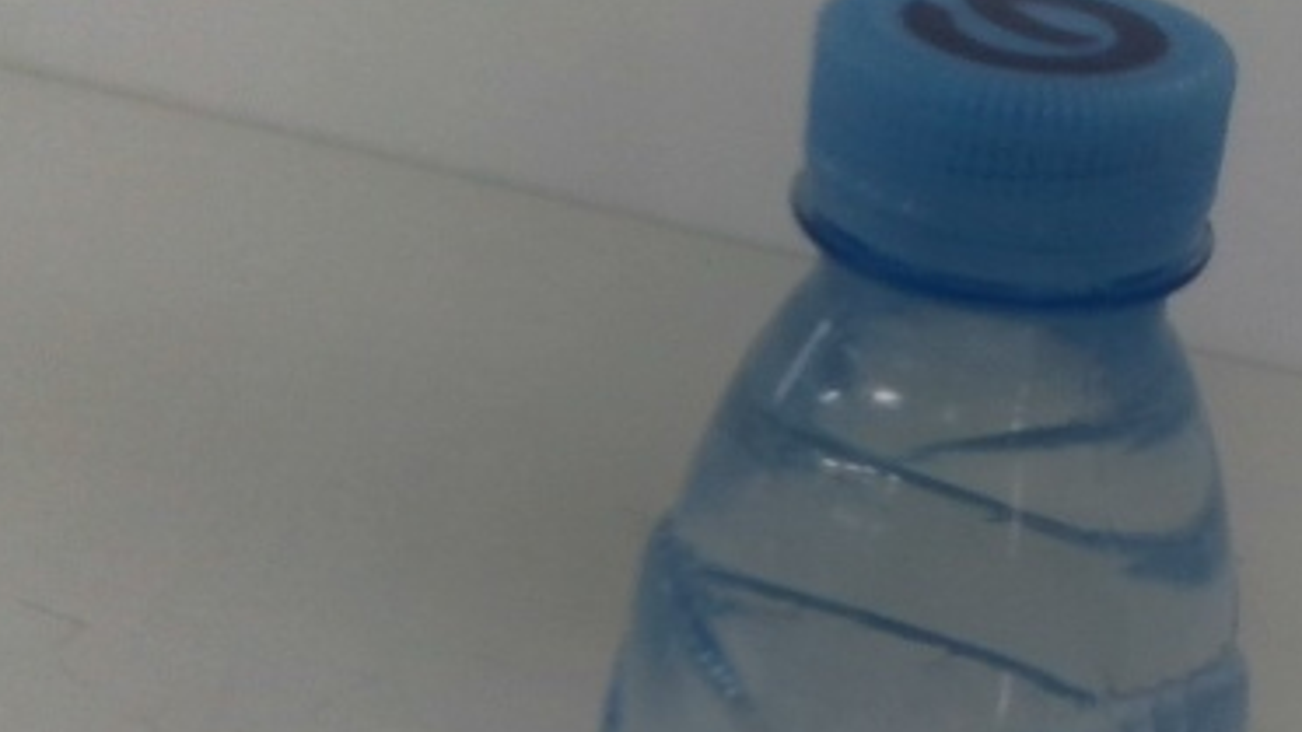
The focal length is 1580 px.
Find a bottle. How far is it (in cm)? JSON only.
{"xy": [960, 572], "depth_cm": 33.1}
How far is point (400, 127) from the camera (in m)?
0.46
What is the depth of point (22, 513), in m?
0.32
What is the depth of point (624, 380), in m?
0.39
